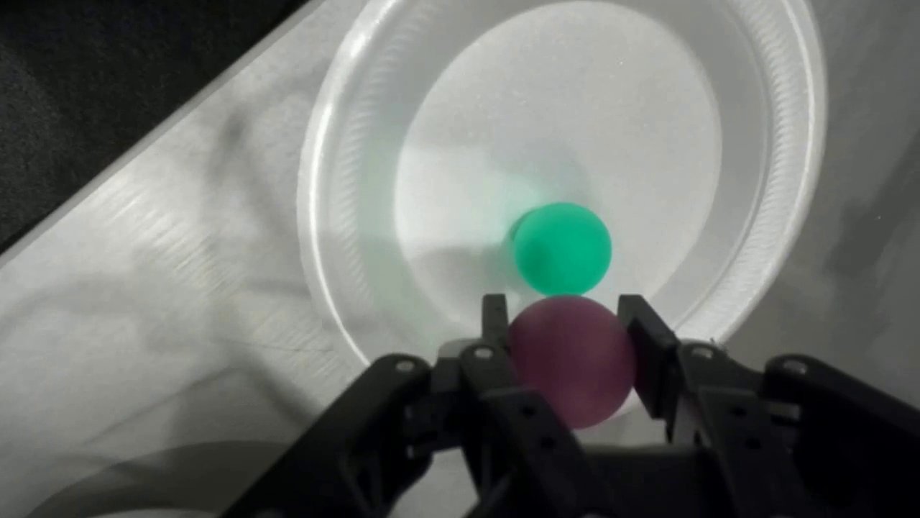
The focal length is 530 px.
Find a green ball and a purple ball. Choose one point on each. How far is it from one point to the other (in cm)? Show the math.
Green ball: pixel (563, 248), depth: about 21.7 cm
Purple ball: pixel (573, 362), depth: about 14.5 cm
Offset across the image: about 3.5 cm
Depth offset = 21.7 - 14.5 = 7.2 cm
Distance = sqrt(offset across the image^2 + depth offset^2) = sqrt(3.5^2 + 7.2^2) = 8.0 cm
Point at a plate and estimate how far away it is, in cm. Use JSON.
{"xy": [575, 108], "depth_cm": 21.9}
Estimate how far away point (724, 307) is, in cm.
25.8
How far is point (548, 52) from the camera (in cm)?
20.7
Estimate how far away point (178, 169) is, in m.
0.189
